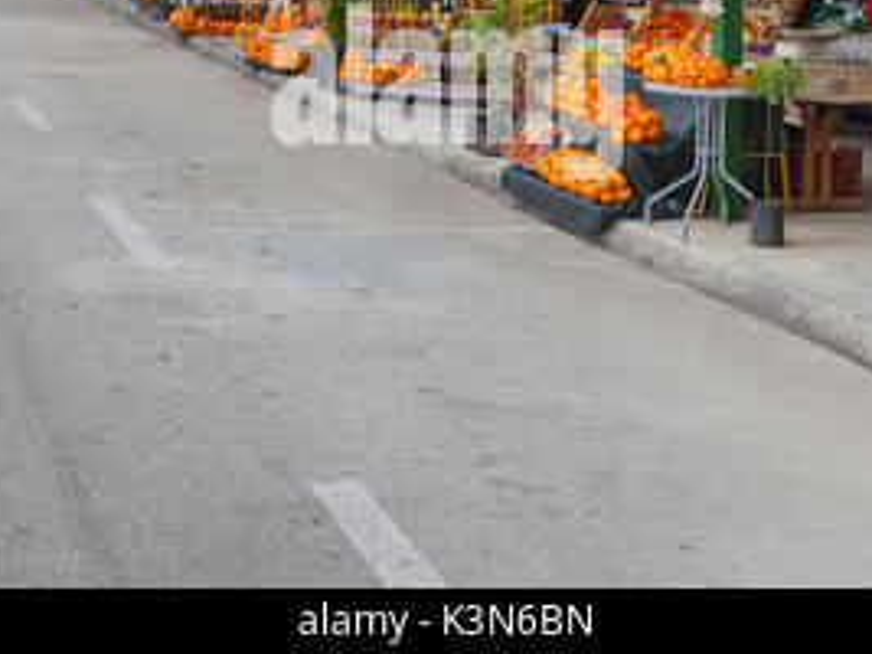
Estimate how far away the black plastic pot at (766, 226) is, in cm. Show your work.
Opposite edges: (768, 198), (768, 248)
True size ~ 29.4 cm
Size in the image = 248 - 198 = 50 px
Focal length ~ 1650 px
Depth = focal length * true size / size in the image = 1650 * 29.4 / 50 = 970.2 cm
